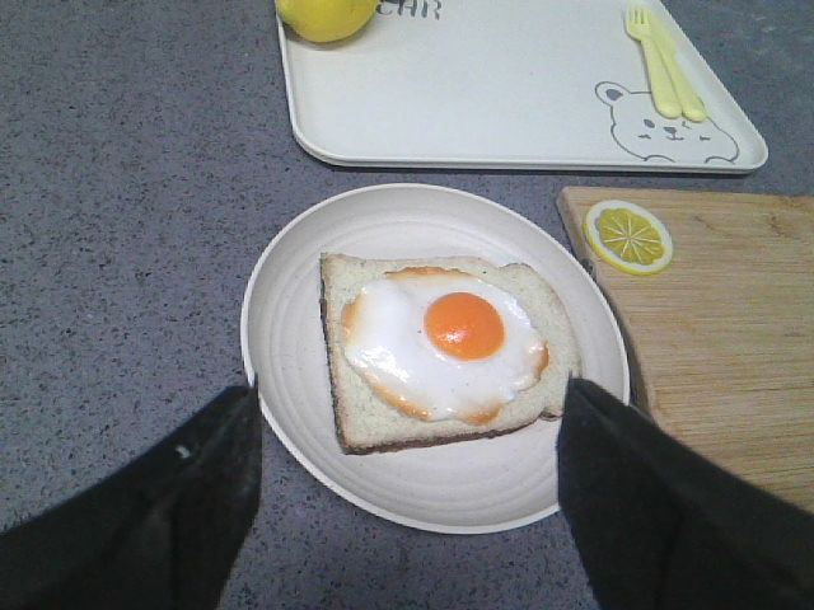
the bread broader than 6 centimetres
Yes.

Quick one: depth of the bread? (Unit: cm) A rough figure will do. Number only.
29

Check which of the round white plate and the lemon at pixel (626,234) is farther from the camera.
lemon

